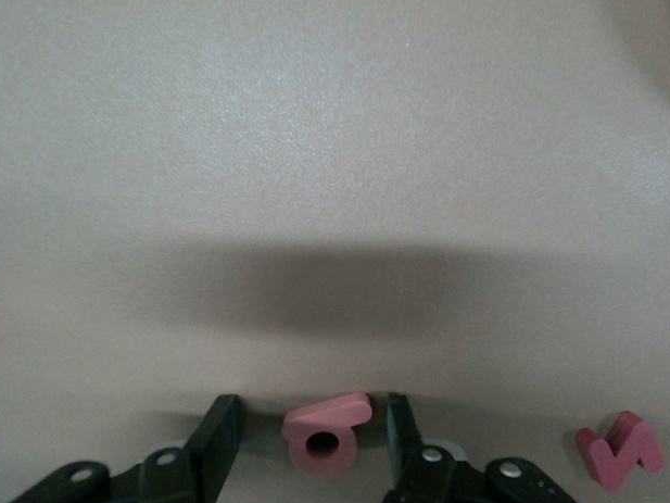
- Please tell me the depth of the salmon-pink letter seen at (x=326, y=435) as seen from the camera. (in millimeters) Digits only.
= 155
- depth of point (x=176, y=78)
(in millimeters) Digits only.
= 139
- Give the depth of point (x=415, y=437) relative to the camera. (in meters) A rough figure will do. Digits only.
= 0.13
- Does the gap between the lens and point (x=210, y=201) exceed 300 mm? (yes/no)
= No
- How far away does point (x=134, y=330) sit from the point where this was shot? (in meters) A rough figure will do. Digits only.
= 0.15
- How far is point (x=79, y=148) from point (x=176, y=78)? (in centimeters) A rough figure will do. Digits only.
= 4
